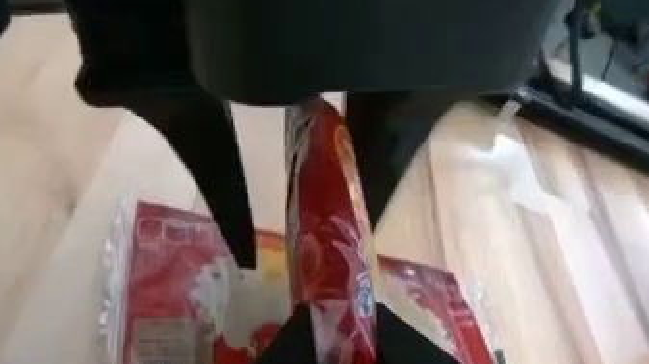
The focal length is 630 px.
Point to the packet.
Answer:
(332, 286)

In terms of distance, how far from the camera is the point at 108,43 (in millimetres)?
127

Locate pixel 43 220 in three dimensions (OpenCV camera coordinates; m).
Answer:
(-0.110, 0.015, 0.238)

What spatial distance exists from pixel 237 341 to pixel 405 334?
0.138 m

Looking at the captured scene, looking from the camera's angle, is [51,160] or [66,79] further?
[66,79]

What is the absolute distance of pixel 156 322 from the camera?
0.211 metres

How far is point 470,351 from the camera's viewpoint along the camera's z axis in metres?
0.271

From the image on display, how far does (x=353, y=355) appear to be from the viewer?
0.088 metres

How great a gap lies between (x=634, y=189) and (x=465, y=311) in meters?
0.310

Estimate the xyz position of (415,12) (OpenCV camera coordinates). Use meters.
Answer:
(0.010, -0.019, 0.074)

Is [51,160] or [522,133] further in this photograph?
[522,133]

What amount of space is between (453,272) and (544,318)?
5.7 centimetres

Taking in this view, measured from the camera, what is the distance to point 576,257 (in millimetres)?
406

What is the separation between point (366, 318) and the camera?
0.093 meters

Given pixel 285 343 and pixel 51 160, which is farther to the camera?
pixel 51 160

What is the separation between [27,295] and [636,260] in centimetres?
39.2

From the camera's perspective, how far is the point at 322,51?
0.075 metres

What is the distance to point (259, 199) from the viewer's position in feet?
1.004
